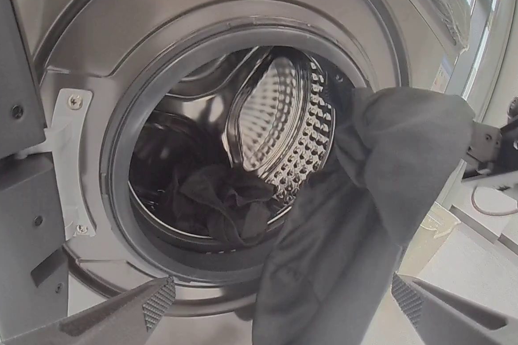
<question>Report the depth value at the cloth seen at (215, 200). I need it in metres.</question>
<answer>The camera is 0.349 m from the cloth seen at (215, 200).</answer>
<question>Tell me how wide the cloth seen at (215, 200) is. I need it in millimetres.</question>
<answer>About 177 mm.</answer>
